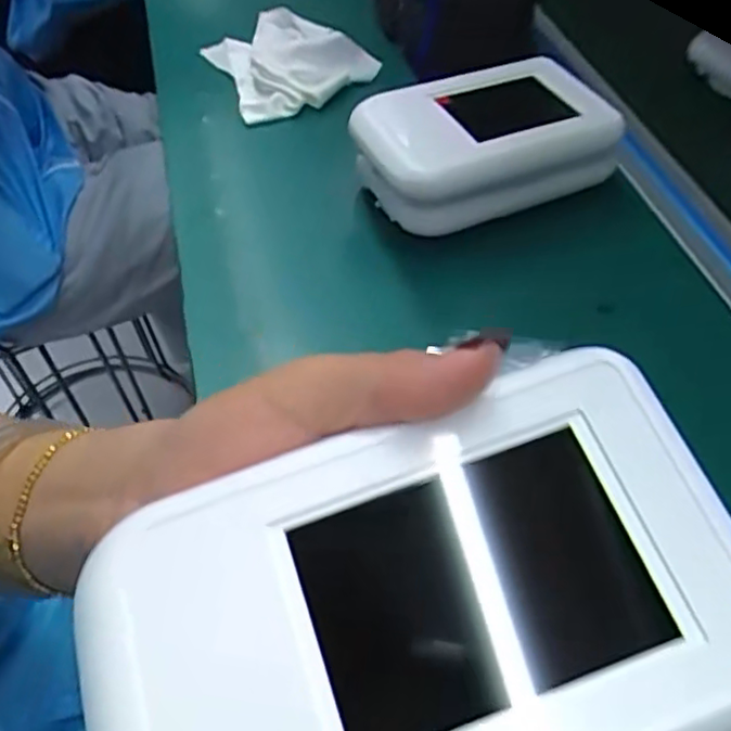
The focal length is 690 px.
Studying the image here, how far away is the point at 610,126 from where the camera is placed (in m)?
0.399

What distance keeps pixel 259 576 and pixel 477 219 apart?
304 millimetres

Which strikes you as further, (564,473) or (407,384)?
(564,473)

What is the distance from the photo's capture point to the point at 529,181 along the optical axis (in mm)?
410

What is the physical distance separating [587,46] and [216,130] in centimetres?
35.5

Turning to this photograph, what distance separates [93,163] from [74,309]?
0.163m

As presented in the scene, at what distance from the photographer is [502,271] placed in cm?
43.5

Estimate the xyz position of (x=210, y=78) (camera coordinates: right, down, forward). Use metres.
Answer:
(-0.123, -0.229, 0.551)

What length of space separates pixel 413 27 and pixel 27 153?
40.1cm

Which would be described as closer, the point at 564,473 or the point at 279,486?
the point at 279,486

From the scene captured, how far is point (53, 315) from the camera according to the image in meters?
0.718

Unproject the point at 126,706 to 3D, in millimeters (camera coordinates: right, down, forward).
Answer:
(-53, 75, 152)

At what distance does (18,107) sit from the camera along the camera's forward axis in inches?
27.40

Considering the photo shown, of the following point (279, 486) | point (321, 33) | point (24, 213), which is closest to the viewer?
point (279, 486)

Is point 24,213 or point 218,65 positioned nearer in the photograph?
point 218,65

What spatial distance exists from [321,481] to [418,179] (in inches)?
9.74

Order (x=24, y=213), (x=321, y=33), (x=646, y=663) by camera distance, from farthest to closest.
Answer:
1. (x=24, y=213)
2. (x=321, y=33)
3. (x=646, y=663)

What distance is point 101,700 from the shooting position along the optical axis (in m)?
0.154

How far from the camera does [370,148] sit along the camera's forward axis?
399 millimetres

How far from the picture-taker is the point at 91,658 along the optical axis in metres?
0.158

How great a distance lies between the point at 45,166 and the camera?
70.9 centimetres

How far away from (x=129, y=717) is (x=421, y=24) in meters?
0.515

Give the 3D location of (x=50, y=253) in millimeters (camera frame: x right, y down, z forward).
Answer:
(-303, -108, 665)
